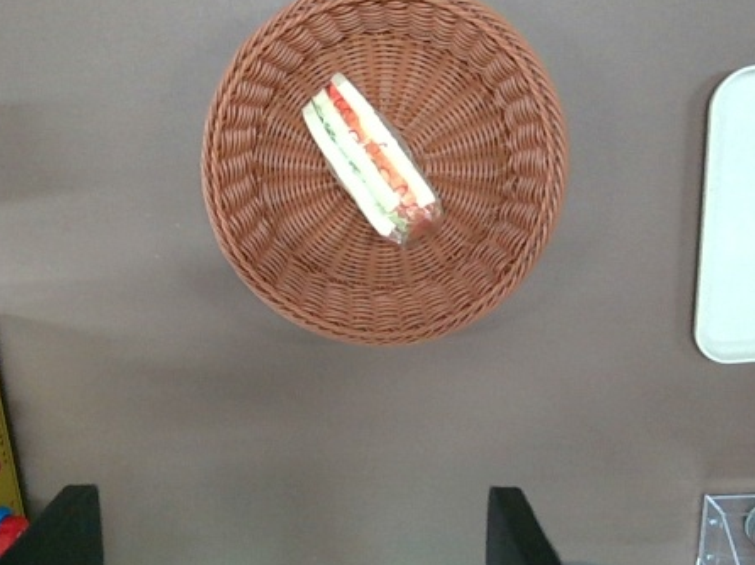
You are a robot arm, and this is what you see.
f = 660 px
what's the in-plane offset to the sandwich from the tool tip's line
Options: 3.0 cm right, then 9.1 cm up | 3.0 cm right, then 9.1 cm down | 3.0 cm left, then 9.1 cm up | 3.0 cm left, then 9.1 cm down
3.0 cm right, then 9.1 cm up
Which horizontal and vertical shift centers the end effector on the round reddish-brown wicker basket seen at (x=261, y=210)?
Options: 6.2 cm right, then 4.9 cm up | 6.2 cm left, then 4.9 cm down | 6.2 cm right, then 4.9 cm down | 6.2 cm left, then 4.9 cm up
6.2 cm left, then 4.9 cm up
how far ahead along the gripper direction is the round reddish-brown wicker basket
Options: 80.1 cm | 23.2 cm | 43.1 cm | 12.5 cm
43.1 cm
